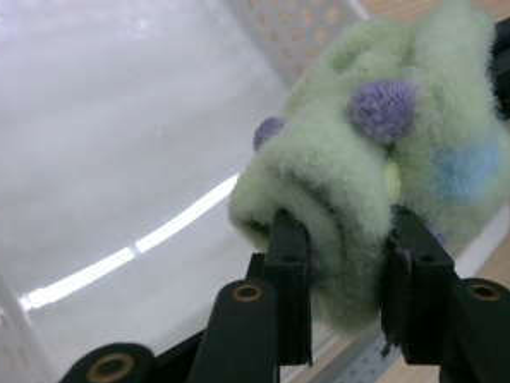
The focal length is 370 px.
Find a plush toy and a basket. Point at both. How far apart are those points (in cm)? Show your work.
Plush toy: at (378, 164), depth: about 9.3 cm
Basket: at (54, 129), depth: about 19.4 cm
Difference across the image: about 15.5 cm
Depth difference = 19.4 - 9.3 = 10.1 cm
Total distance = sqrt(difference across the image^2 + depth difference^2) = sqrt(15.5^2 + 10.1^2) = 18.5 cm
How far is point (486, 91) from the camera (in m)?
0.096
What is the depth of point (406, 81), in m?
0.091
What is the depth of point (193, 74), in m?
0.242
